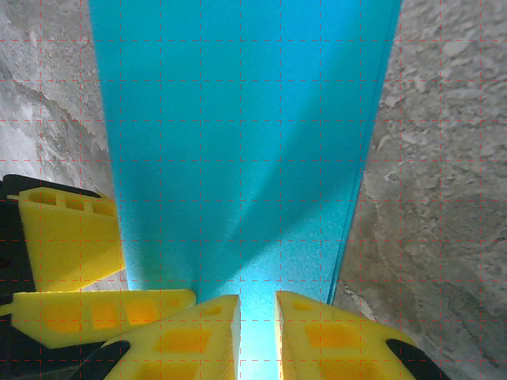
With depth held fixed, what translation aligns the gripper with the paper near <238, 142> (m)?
0.006 meters to the left; 0.045 meters up
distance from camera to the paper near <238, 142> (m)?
0.093 meters
